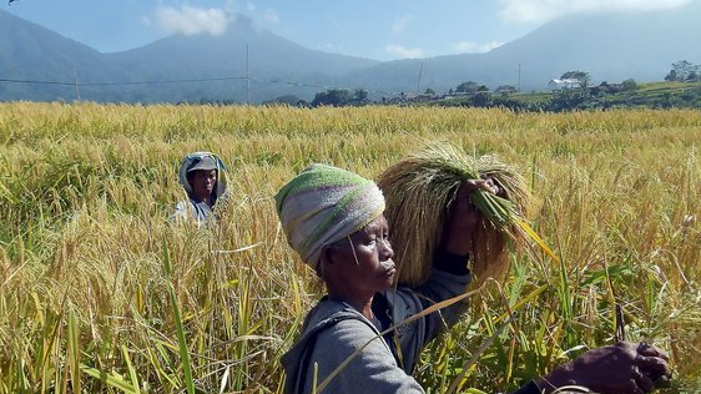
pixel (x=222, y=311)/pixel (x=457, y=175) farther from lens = Pixel (x=222, y=311)
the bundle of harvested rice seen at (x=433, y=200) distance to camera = 1.71m
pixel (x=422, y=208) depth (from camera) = 1.72m
